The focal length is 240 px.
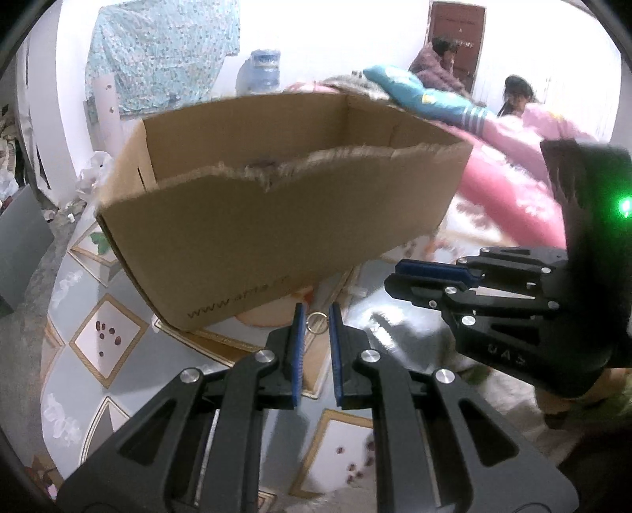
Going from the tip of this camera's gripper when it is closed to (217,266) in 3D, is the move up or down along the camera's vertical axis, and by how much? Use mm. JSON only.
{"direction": "up", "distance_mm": 27}

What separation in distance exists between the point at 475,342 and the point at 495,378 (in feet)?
0.395

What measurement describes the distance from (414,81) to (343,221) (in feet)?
3.202

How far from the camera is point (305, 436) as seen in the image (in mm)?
114

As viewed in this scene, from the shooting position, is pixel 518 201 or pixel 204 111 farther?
pixel 518 201

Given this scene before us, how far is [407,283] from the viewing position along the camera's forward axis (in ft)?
0.480

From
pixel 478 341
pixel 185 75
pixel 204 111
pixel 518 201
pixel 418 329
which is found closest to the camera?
pixel 478 341

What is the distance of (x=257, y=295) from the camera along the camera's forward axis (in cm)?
16.7

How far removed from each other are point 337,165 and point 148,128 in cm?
24.5

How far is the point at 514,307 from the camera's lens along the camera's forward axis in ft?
0.291

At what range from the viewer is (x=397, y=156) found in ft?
0.463

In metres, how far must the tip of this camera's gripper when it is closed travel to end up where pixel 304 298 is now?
0.057

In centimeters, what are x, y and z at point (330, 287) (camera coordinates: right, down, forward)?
(1.1, 2.9, 19.6)

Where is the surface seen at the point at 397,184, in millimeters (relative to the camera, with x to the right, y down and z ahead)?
(57, -48, 163)

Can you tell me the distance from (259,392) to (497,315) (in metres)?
0.113

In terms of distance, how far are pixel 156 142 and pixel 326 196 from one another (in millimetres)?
237

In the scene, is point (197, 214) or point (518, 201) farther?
point (518, 201)

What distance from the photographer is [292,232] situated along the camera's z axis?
14.1 cm

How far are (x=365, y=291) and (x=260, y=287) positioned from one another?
0.283 ft

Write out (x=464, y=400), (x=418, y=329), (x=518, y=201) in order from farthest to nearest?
(x=518, y=201) > (x=418, y=329) > (x=464, y=400)

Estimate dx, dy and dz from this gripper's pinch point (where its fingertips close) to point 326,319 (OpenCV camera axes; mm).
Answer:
(7, 15, 44)

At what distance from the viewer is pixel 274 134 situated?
1.001ft

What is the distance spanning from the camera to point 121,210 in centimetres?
7.6

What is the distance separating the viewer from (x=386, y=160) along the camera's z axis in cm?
13.9

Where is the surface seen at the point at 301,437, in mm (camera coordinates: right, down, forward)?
(-9, 110, 114)

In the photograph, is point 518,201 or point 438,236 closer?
point 438,236

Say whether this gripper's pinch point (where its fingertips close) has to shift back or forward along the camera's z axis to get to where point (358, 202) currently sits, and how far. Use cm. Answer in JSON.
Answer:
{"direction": "forward", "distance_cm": 2.4}
